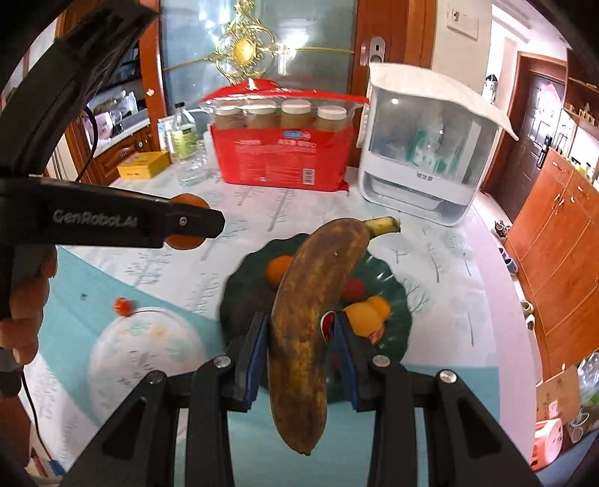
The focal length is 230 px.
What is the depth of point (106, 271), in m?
0.318
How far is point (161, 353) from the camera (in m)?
0.239
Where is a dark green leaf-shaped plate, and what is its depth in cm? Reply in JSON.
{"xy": [240, 284], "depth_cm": 29.6}
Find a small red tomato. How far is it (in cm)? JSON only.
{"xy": [123, 306], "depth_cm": 25.7}
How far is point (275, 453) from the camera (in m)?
0.173
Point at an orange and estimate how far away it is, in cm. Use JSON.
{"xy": [275, 269], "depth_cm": 29.3}
